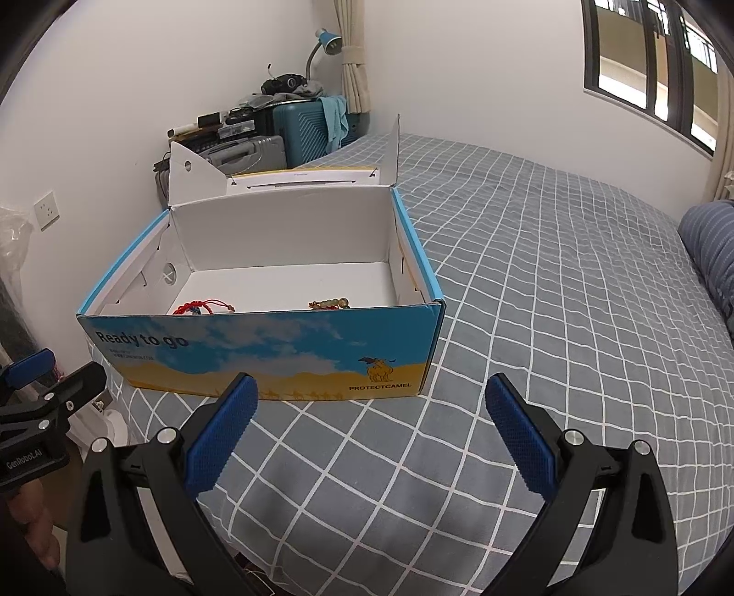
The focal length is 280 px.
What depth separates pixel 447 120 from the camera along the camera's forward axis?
3.358 ft

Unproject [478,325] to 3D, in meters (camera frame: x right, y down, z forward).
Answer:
(0.123, 0.032, 0.319)

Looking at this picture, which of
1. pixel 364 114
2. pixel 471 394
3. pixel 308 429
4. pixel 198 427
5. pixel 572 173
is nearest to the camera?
pixel 198 427

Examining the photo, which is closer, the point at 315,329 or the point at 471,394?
the point at 315,329

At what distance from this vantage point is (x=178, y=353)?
0.636ft

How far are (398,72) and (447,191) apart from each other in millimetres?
770

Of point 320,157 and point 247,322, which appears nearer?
point 247,322

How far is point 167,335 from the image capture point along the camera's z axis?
0.584ft

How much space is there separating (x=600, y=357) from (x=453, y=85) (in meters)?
1.172

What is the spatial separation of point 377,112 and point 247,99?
2.015ft

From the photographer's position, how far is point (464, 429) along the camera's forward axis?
0.222m

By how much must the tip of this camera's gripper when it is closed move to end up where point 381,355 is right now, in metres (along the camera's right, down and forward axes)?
(0.004, 0.006, 0.079)

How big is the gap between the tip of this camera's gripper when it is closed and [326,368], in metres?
0.095

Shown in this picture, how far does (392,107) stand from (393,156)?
1.010 meters

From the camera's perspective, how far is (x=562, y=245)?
1.706 feet

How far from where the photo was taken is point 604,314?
0.336m

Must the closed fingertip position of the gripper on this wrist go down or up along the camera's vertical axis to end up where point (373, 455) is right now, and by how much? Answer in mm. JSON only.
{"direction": "down", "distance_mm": 92}

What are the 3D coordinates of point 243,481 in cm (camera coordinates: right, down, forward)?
(-10.9, 15.3, 18.1)

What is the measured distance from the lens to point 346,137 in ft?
3.703

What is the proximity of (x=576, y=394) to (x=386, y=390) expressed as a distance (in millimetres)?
207

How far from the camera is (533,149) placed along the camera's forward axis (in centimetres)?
90.9

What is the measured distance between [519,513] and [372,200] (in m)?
0.382

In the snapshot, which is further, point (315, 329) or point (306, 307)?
point (306, 307)

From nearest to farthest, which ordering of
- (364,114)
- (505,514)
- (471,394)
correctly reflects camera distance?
1. (505,514)
2. (471,394)
3. (364,114)

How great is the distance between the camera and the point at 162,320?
16.7 cm

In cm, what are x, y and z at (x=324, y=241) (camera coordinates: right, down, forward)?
(-7.1, -8.1, 39.2)

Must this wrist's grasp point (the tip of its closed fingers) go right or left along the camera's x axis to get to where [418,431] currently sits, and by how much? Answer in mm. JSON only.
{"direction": "right", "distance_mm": 37}
